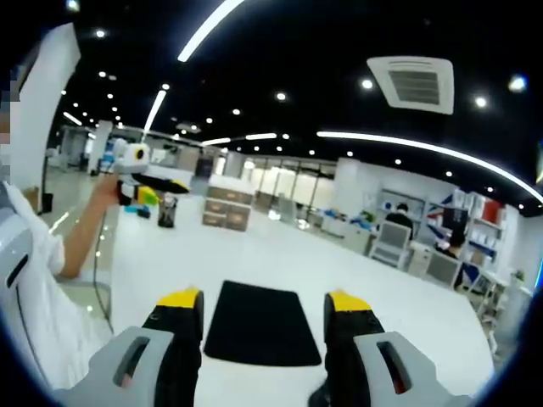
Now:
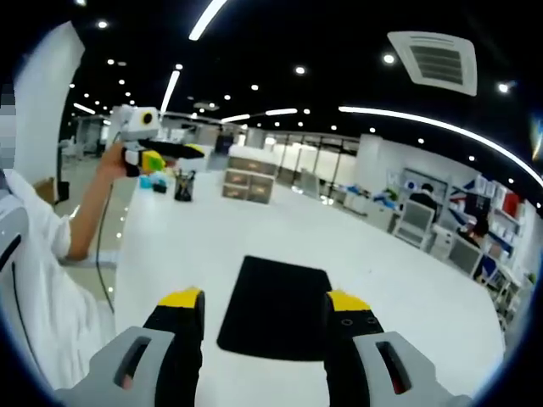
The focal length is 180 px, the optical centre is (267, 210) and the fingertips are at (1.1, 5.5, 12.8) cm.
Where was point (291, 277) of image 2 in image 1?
[266, 299]
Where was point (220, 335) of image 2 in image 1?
[206, 345]
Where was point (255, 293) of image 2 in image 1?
[235, 312]
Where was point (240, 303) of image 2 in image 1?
[222, 320]
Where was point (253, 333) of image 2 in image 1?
[235, 344]
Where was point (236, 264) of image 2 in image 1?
[216, 287]
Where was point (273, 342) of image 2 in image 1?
[254, 352]
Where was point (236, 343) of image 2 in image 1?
[222, 352]
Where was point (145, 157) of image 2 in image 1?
[141, 192]
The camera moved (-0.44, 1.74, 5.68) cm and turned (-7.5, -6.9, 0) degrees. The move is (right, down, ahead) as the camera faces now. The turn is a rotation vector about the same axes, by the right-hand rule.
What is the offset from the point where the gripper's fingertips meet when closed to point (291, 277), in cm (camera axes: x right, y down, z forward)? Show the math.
In image 1: (266, 299)
Lens distortion: small
Without the rotation = (266, 299) rotated by (7.5, 6.9, 0) degrees = (287, 272)
Parallax in y = 272 - 277 = -5 px, too small to triangulate
Depth ≈ 37.1 cm
Right of the camera ≈ 5.2 cm
Down from the camera ≈ 14.8 cm
From the fingertips = (right, down, depth) - fingertips = (5.2, 14.8, 37.1) - (1.1, 5.5, 12.8) = (4.1, 9.3, 24.3) cm
Between the fingers? no
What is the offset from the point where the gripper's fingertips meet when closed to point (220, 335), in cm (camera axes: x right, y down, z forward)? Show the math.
In image 1: (206, 345)
Lens distortion: too large to triangulate
Depth ≈ 19.9 cm
Right of the camera ≈ -6.5 cm
Down from the camera ≈ 17.4 cm
From the fingertips = (right, down, depth) - fingertips = (-6.5, 17.4, 19.9) - (1.1, 5.5, 12.8) = (-7.6, 11.9, 7.1) cm
Between the fingers? no
